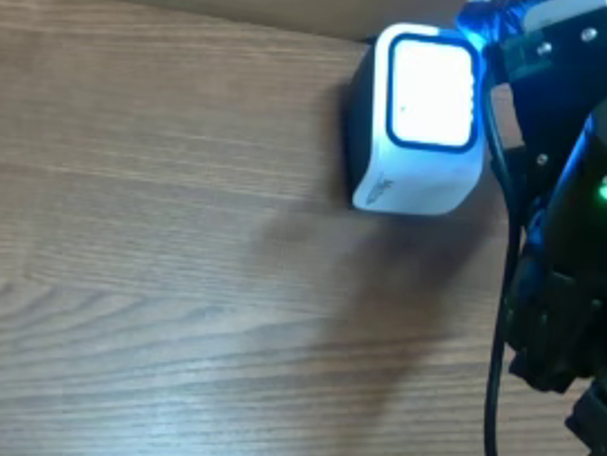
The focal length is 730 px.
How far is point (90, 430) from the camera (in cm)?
46.9
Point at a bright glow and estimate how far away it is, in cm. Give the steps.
Location: (431, 117)
Opposite edges: (429, 143), (435, 42)
Size in pixels = sqrt((435 - 429)**2 + (143 - 42)**2) = 101 px
Physical size ~ 7.4 cm
Depth = focal length * physical size / size in pixels = 730 * 7.4 / 101 = 53.5 cm
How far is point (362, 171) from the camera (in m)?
0.542
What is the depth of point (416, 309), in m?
0.549
